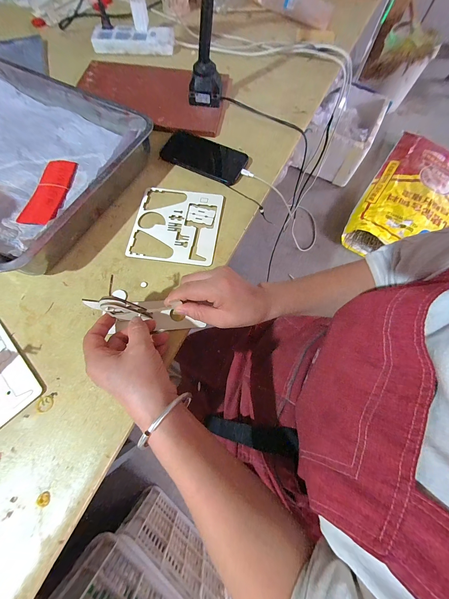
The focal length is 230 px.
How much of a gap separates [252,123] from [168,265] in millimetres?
376

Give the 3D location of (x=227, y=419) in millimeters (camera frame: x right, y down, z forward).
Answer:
(7, 230, 449)

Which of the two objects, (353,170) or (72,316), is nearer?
(72,316)

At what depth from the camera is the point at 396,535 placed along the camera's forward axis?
14.6 centimetres

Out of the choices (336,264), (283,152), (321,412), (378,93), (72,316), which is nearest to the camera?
(321,412)

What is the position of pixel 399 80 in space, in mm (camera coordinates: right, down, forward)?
(1047, -1310, 1401)

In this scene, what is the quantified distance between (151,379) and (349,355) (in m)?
0.203

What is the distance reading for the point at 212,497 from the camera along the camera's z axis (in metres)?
0.219

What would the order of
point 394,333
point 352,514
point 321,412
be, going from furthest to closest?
point 321,412 > point 394,333 > point 352,514

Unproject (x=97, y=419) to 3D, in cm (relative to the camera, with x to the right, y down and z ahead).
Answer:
(-16.1, 15.1, 29.6)

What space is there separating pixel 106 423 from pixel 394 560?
0.293 m

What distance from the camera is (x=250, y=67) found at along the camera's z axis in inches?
23.52

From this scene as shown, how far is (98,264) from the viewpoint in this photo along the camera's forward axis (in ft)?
1.240

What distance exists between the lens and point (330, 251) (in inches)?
49.12

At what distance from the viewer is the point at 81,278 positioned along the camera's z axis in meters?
0.367

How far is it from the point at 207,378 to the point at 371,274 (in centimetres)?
40.4

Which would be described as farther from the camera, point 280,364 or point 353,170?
point 353,170

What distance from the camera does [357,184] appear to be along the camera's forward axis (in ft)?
4.616

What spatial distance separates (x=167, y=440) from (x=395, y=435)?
0.629 feet

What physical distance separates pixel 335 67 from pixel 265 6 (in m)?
0.312

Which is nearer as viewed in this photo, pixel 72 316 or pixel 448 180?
pixel 72 316

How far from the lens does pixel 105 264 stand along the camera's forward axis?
37.7 cm

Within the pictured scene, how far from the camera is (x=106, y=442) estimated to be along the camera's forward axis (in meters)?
0.287
